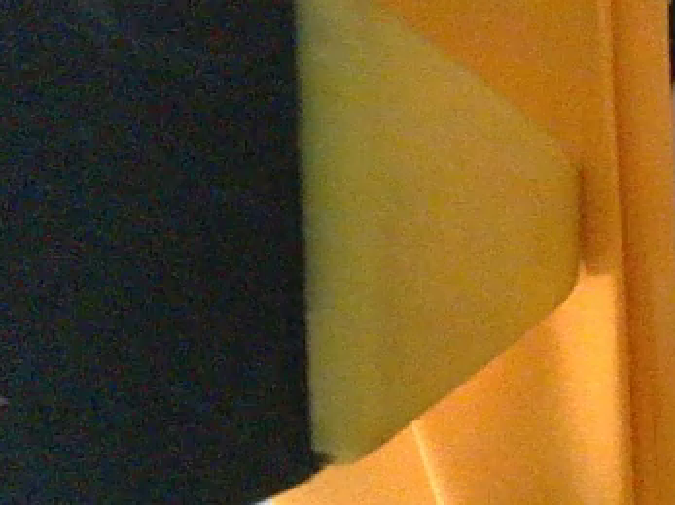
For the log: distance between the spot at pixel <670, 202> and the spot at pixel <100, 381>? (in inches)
2.2
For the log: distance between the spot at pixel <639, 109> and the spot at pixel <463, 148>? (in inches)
1.1
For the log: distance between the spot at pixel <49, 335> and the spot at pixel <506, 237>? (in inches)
1.5
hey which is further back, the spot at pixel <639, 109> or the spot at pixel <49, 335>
spot at pixel <639, 109>
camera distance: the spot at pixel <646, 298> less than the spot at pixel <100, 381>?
no
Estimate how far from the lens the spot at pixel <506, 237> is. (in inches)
2.7
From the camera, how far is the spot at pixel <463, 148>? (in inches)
2.5
